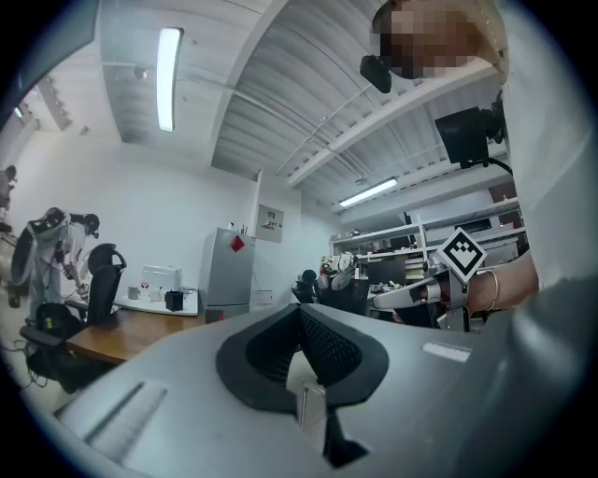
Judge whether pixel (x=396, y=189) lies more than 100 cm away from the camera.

yes

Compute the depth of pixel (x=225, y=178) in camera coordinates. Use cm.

218 cm, roughly.

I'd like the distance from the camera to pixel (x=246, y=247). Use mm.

It's roughly 1671 mm from the lens.

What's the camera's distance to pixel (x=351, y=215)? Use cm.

I'd say 392 cm.

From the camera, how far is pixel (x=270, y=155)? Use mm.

That's 2217 mm.

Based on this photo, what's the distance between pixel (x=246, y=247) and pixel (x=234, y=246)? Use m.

0.15 m

